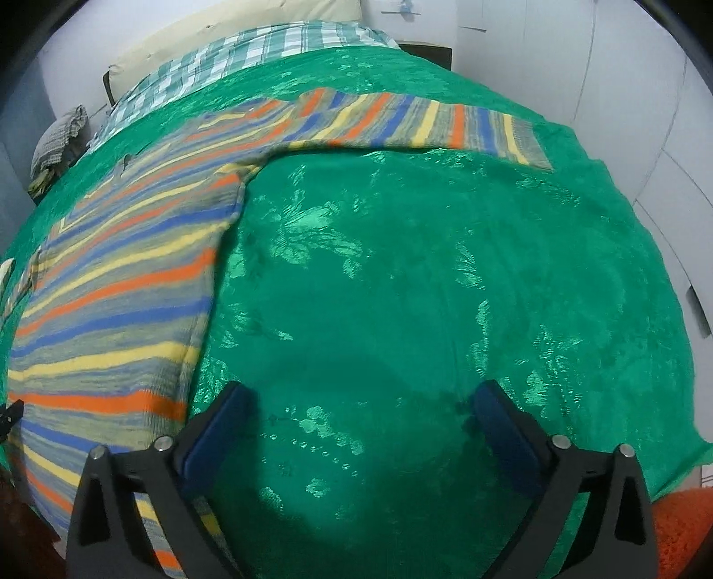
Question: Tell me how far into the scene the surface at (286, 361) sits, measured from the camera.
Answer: about 11.3 centimetres

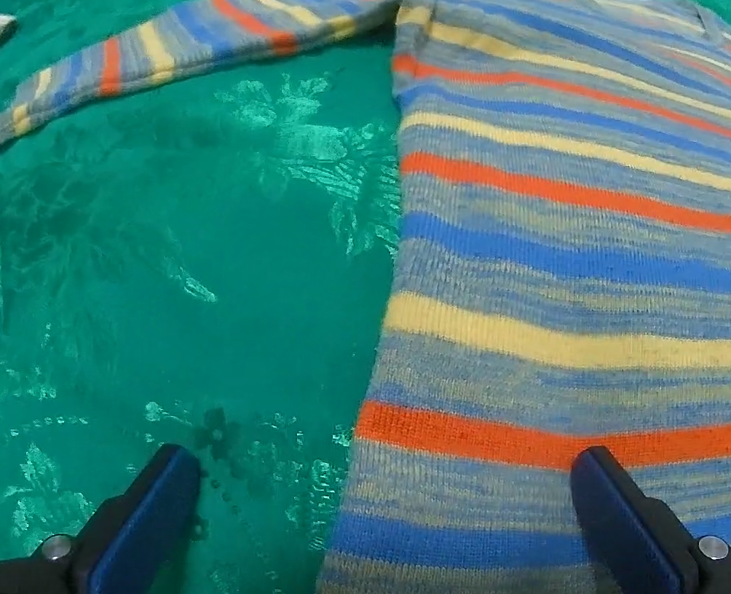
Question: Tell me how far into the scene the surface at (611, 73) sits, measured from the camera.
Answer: about 19.0 centimetres

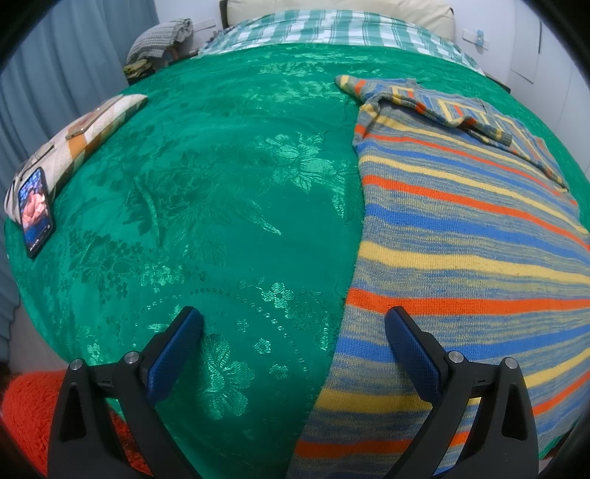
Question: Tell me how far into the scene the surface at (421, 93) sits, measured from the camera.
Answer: about 26.7 centimetres

